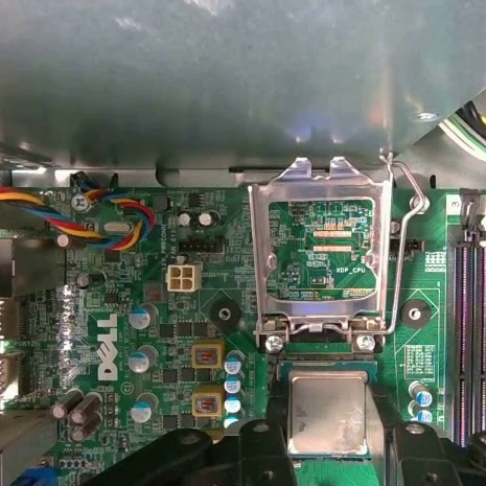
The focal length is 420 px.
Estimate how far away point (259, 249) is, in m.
0.144
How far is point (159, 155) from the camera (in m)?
0.141
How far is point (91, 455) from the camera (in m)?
0.162
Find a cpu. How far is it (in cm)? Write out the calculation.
Location: (327, 413)
Endpoints: (328, 371), (328, 454)
Span in the image = 454 - 371 = 83 px
True span ~ 3.2 cm
Depth = focal length * true span / span in the image = 420 * 3.2 / 83 = 16.2 cm
